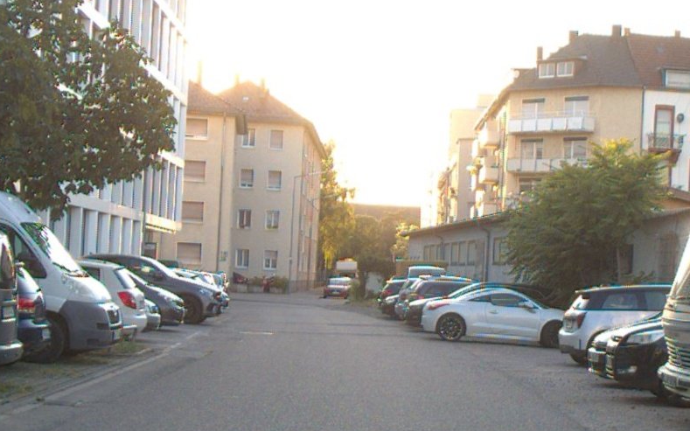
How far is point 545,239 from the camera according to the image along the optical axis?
38.8 meters

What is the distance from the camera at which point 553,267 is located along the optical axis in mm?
40442

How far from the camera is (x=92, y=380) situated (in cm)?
1894

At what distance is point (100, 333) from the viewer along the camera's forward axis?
21236 mm

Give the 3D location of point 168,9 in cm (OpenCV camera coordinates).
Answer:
(-902, -1003, 7271)

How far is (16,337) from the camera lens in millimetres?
16860

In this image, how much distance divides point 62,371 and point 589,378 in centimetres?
850

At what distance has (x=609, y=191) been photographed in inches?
1380

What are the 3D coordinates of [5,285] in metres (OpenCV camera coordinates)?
(-4.01, 0.79, 16.79)

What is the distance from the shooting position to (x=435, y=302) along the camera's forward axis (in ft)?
116

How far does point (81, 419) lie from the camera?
47.0 feet

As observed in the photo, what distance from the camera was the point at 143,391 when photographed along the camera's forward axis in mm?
17811

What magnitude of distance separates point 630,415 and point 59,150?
10.6 m

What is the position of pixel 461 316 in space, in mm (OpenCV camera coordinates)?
(2905, 2422, 35235)

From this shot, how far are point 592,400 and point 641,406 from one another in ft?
2.54
